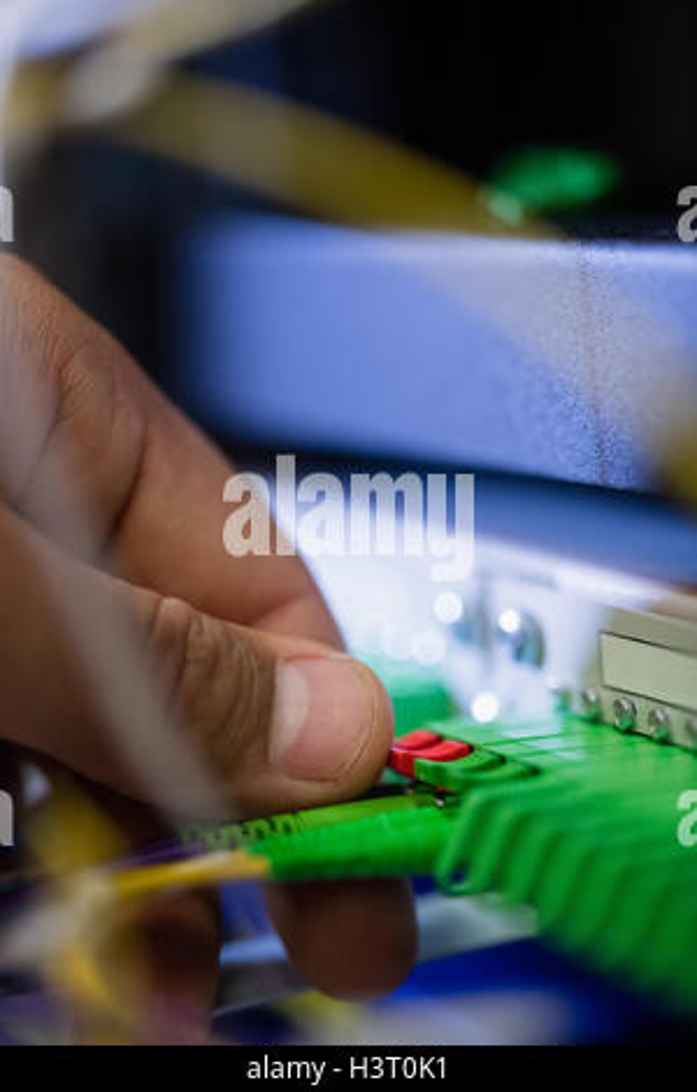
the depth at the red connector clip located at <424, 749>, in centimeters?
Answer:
Looks like 27.8cm.
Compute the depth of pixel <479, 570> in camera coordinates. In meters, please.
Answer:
Close to 0.302m.
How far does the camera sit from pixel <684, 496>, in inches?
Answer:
11.4in.
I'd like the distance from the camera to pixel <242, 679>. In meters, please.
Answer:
Around 0.285m.
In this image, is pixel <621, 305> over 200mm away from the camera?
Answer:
yes
